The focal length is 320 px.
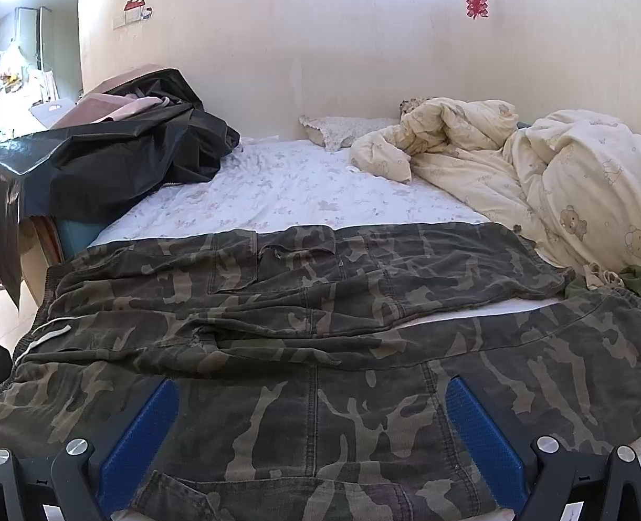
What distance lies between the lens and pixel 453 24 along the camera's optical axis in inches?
50.93

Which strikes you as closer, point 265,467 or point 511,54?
point 265,467

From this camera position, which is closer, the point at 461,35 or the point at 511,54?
the point at 511,54

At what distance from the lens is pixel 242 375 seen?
32.7 cm

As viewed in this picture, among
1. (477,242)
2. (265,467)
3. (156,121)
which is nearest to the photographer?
(265,467)

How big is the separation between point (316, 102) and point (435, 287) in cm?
132.7

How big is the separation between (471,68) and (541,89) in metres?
0.536

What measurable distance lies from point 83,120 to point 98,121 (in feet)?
0.376

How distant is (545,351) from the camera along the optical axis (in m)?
0.329

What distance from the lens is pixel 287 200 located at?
2.609 ft

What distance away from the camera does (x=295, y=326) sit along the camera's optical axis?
0.401 metres

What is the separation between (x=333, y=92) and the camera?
147.2 cm

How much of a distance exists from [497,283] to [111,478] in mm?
519

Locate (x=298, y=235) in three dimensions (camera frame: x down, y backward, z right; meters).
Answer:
(-0.044, -0.573, -0.039)

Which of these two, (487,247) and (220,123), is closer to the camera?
(487,247)

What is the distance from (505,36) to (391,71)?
24.73 inches

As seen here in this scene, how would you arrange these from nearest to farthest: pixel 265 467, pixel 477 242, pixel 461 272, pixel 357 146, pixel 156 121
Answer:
pixel 265 467 → pixel 461 272 → pixel 477 242 → pixel 156 121 → pixel 357 146

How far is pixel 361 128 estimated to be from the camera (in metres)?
1.382

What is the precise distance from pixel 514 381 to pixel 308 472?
0.249m

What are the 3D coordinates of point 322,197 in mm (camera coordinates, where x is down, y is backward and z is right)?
(-159, -806, 4)

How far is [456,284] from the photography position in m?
0.482

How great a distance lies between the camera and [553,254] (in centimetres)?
54.0

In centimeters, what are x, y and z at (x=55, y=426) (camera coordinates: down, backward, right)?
(16.6, -21.8, -27.7)
